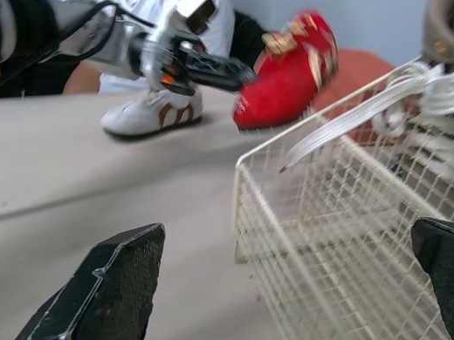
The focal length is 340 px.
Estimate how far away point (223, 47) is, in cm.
83.6
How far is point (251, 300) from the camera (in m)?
0.280
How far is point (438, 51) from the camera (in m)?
0.228
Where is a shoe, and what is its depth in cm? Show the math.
Pixel: (295, 67)
Endpoints: (238, 128), (326, 22)
Span in pixels = √((326 − 238)² + (128 − 22)²) = 138 px
True span ≈ 12.9 cm
Distance from the camera = focal length × true span / span in pixels = 340 × 12.9 / 138 = 31.8 cm
